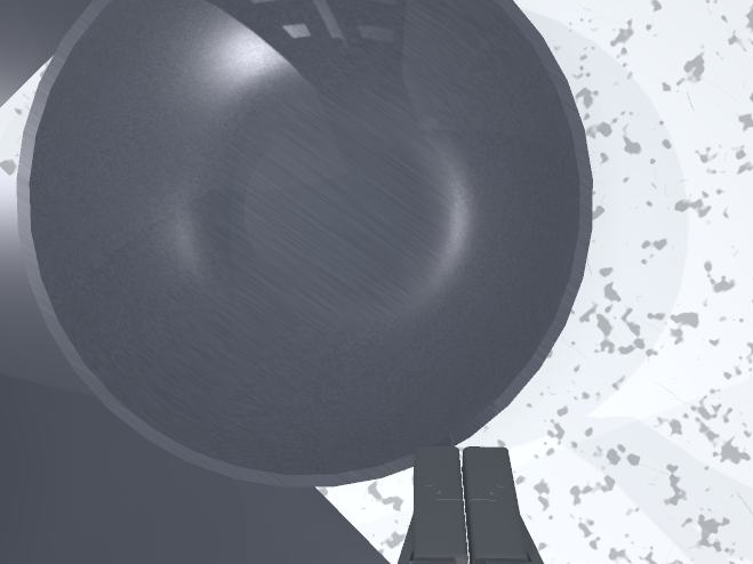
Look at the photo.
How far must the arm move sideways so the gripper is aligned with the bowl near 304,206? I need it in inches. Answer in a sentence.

The TCP must translate sideways to align with the bowl near 304,206, by 1.8 in to the left.

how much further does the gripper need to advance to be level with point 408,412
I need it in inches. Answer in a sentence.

Looking down the gripper's axis, the fingertips are behind point 408,412 by 0.7 in.

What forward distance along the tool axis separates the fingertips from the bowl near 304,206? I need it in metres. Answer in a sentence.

Projected onto the approach axis, the distance from the fingertips to the bowl near 304,206 comes to 0.063 m.

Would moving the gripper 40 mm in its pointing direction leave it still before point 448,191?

yes

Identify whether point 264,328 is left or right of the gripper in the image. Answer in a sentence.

The lateral correction needed for point 264,328 is to the left.

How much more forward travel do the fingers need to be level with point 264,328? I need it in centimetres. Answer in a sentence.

Ignoring sideways offset, point 264,328 is ahead of the fingertips along the tool axis by 4.5 cm.

